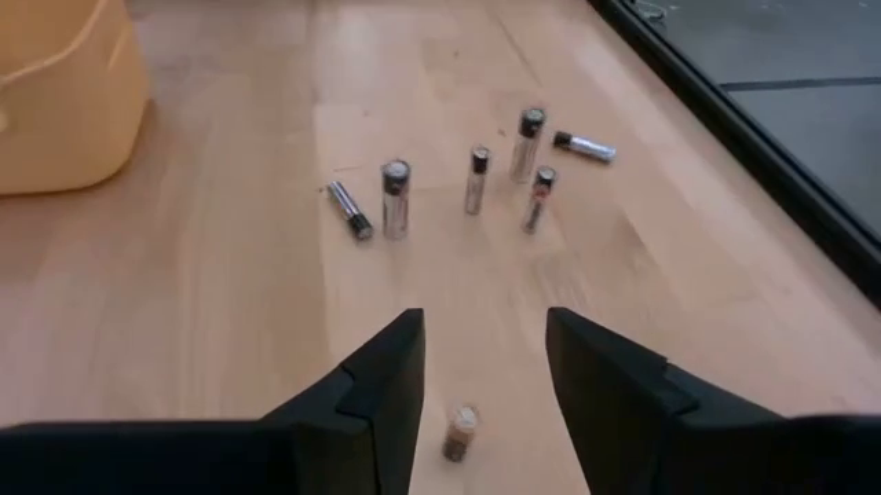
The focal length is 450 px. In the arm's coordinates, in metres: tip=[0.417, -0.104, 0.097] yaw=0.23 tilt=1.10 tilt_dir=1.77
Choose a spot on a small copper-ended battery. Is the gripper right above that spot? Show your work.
Small copper-ended battery: at (463, 424)
Going straight down, the gripper lands at: (460, 416)
Error right in the image ≈ 0.000 m
Error up in the image ≈ -0.003 m
Image right, in the arm's axes = (cos(yaw), sin(yaw)) = (cos(0.23), sin(0.23)) = (0.974, 0.228)
Image up, in the arm's axes = (-sin(yaw), cos(yaw)) = (-0.228, 0.974)
Move = error right · image right + error up · image up = 0.000 · (0.974, 0.228) + (-0.003) · (-0.228, 0.974) = (0.001, -0.003) m
New position = tip + move = (0.417, -0.104) + (0.001, -0.003) = (0.418, -0.107) m
Length of the move = √(0.001² + (-0.003)²) = 0.003 m
Lined up (within 0.02 m)? 0.003 < 0.02, so yes
